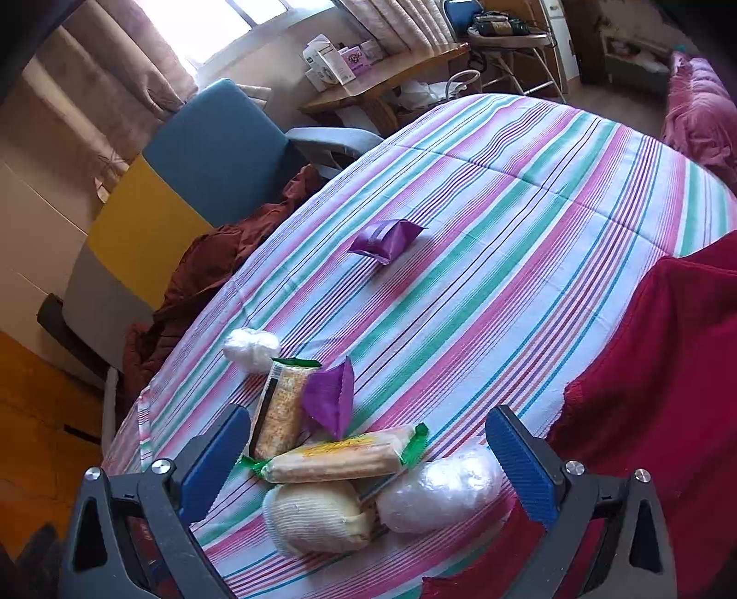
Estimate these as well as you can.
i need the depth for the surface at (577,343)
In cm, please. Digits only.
15.0
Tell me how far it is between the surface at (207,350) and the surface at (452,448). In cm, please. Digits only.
34.7
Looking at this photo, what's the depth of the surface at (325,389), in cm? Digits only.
19.0
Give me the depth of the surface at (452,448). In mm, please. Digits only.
163
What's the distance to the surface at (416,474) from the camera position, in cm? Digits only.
13.3
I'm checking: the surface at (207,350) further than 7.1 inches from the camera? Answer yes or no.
yes
